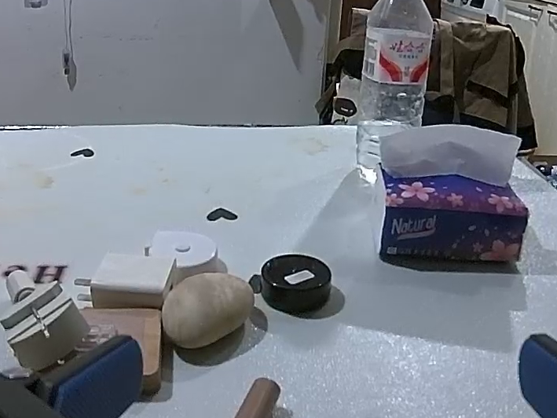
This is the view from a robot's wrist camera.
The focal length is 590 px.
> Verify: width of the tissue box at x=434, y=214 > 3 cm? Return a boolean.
True
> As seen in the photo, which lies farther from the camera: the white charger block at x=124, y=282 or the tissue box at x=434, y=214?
The tissue box
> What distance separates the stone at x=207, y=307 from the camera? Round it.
13 in
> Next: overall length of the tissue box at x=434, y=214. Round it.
5 in
